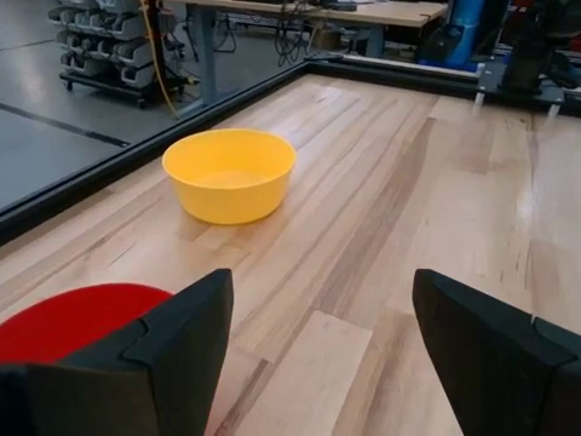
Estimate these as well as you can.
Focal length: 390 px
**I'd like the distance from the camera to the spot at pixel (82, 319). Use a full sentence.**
The spot at pixel (82, 319) lies at roughly 21.7 centimeters from the camera.

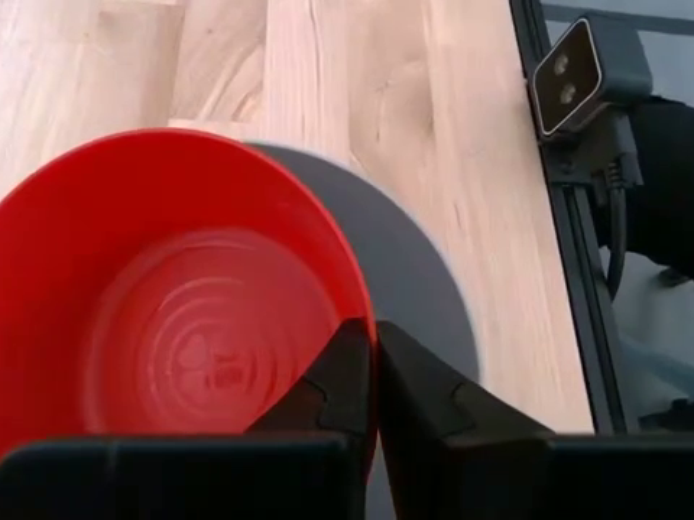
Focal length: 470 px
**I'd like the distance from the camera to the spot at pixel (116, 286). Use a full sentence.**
The spot at pixel (116, 286) lies at roughly 15.4 centimeters from the camera.

